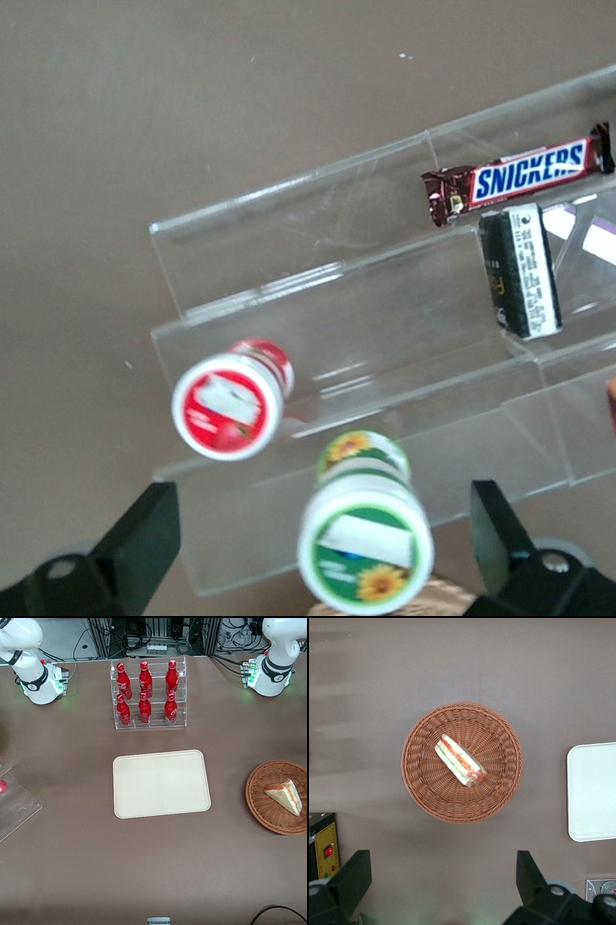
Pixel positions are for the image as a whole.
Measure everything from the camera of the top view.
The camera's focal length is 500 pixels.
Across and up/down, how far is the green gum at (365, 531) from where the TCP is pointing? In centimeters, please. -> Move the gripper 1.3 cm right and 4.0 cm down.
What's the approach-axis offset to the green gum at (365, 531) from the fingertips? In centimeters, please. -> Still 4.2 cm.
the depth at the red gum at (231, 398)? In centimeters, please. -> Roughly 26.1 cm from the viewpoint.
